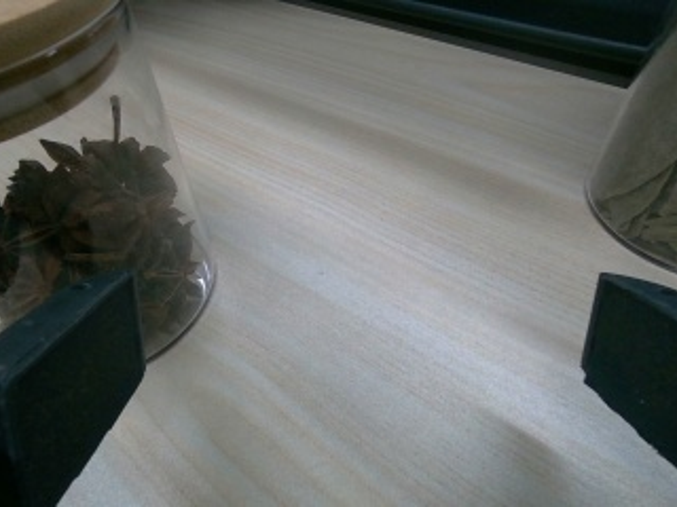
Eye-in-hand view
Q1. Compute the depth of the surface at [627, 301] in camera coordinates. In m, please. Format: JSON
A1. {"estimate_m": 0.078}

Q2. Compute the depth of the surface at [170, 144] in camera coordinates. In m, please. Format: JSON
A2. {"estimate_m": 0.106}

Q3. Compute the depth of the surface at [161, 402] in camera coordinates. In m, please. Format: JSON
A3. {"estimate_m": 0.114}

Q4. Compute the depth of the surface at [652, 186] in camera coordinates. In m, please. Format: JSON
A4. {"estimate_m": 0.130}

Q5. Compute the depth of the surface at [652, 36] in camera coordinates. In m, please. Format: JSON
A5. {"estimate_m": 0.208}

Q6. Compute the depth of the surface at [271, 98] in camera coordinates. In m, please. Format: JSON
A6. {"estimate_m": 0.210}

